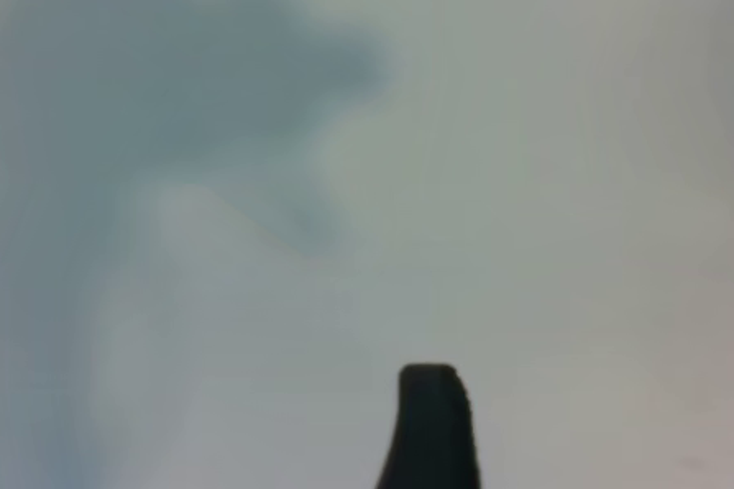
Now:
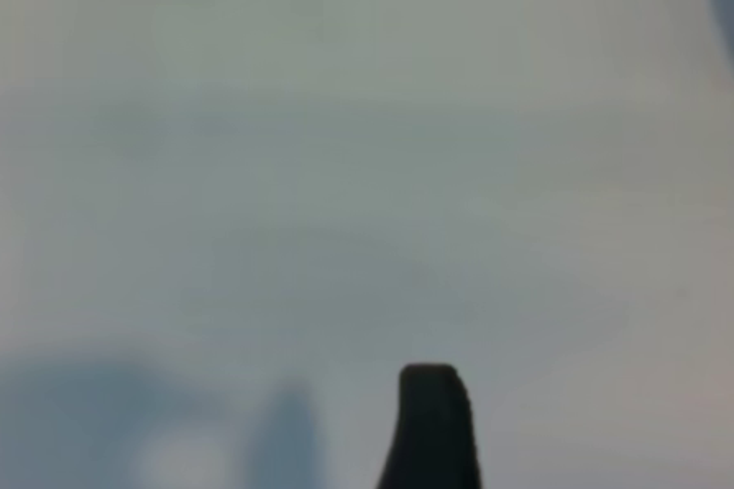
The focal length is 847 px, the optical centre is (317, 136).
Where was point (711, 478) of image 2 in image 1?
out of view
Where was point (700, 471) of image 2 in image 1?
out of view
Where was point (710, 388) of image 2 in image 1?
out of view
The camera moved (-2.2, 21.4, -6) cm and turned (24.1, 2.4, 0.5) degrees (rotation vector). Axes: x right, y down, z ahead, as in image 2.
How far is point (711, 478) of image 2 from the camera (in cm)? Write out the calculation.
In image 1: out of view, so can't triangulate
Estimated depth ≈ 30.6 cm
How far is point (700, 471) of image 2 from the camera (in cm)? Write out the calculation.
In image 1: out of view, so can't triangulate
Estimated depth ≈ 30.7 cm
